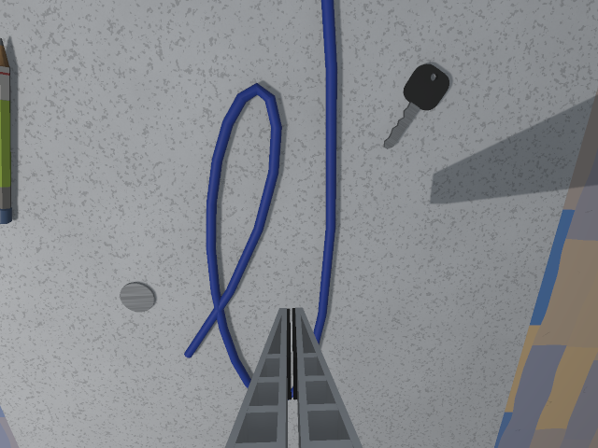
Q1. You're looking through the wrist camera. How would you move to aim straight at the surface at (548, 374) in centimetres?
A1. right: 19.8 / down: 12.2

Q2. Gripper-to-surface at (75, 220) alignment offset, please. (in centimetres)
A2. left: 13.3 / up: 0.6

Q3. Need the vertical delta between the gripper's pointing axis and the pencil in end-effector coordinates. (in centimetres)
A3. up: 5.6

